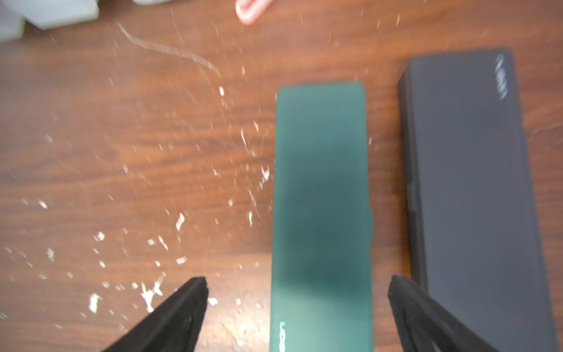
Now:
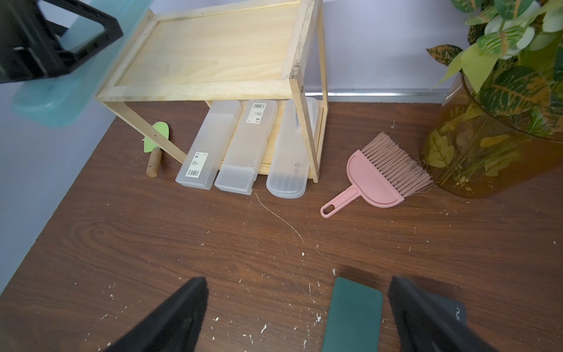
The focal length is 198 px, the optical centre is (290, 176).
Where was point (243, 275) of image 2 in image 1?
[130, 159]
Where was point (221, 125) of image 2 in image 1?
out of view
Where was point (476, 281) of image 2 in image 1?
[510, 32]
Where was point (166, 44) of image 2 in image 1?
out of view
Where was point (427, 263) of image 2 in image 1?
[428, 32]
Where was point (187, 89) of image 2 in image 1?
out of view
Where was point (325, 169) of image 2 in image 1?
out of view
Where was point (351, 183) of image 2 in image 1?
out of view
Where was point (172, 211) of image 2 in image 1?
out of view
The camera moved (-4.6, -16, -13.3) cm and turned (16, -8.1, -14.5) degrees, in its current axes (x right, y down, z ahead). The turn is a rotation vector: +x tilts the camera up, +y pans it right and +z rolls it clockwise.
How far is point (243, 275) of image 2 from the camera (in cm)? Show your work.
Same point in image 1: (130, 159)
Lens distortion: small, but non-square pixels can throw off triangulation
Depth by eye ≈ 35.4 cm
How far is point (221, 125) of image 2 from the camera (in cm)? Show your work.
Same point in image 1: out of view, so can't triangulate
Depth by eye ≈ 46.4 cm
